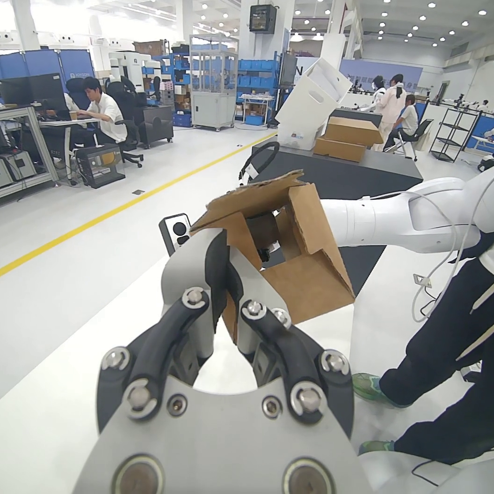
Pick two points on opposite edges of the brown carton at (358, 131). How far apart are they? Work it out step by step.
Real span ≈ 22.3 cm
Edge pixels: (326, 127), (380, 135)
Apparent span = √((380 - 326)² + (135 - 127)²) = 55 px
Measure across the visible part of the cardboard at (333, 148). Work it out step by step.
Real span ≈ 21.0 cm
Edge pixels: (315, 145), (363, 154)
Apparent span = √((363 - 315)² + (154 - 145)²) = 49 px
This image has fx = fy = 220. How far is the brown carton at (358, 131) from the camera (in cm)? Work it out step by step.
Distance from the camera = focal length × real span / apparent span = 220 × 22.3 / 55 = 89.2 cm
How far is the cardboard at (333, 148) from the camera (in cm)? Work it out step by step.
Distance from the camera = focal length × real span / apparent span = 220 × 21.0 / 49 = 94.3 cm
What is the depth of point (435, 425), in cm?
63.0
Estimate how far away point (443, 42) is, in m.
4.791
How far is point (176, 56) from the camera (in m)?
6.155
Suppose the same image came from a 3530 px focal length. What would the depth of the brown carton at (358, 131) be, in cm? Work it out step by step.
Distance from the camera = focal length × real span / apparent span = 3530 × 22.3 / 55 = 1431.3 cm
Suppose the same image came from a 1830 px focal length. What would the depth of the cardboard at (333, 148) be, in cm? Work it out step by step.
Distance from the camera = focal length × real span / apparent span = 1830 × 21.0 / 49 = 784.3 cm
